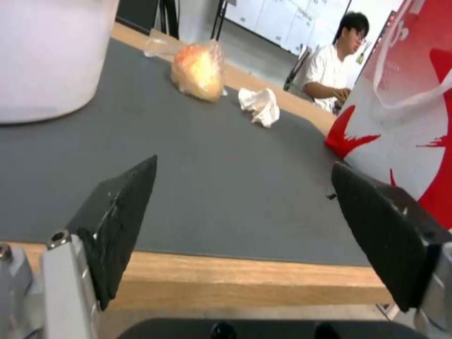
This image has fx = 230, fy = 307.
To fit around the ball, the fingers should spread 8.8 centimeters.
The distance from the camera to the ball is 36.8 centimeters.
